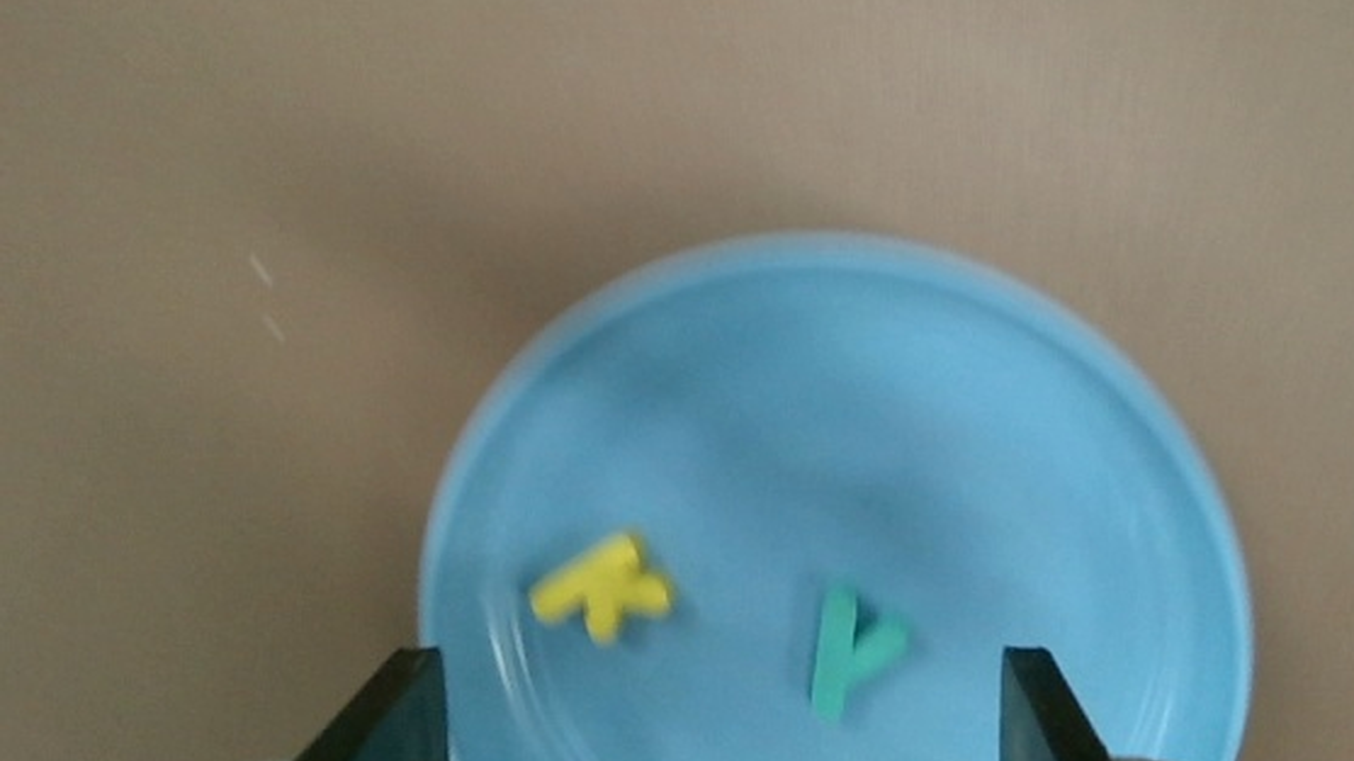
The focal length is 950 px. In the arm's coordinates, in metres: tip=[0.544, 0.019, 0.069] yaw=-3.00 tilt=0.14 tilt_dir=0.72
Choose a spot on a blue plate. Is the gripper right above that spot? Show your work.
Blue plate: pixel (808, 412)
Spot straight below the gripper: (781, 505)
Gap right in the picture ≈ 0.007 m
Gap up in the picture ≈ 0.024 m
Picture right, in the arm's axes = (cos(yaw), sin(yaw)) = (cos(-3.00), sin(-3.00)) = (-0.990, -0.141)
Picture up, in the arm's axes = (-sin(yaw), cos(yaw)) = (0.141, -0.990)
Move = gap right × picture right + gap up × picture up = 0.007 × (-0.990, -0.141) + 0.024 × (0.141, -0.990) = (-0.004, -0.025) m
Target = tip + move = (0.544, 0.019) + (-0.004, -0.025) = (0.540, -0.006) m
Distance to move = √((-0.004)² + (-0.025)²) = 0.025 m
Lined up (within 0.02 m)? 0.025 ≥ 0.02, so no
